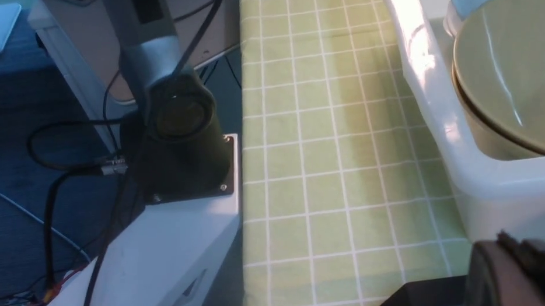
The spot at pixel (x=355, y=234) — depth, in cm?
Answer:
It's about 49.8 cm away.
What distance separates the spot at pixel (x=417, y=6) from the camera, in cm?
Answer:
Depth: 47.9 cm.
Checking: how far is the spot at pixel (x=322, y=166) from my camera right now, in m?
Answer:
Around 0.558 m.
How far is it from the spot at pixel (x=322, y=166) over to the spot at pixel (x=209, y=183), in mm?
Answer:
I'd say 119 mm.
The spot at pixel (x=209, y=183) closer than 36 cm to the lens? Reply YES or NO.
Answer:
NO
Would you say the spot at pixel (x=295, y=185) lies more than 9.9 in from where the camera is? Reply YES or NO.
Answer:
YES
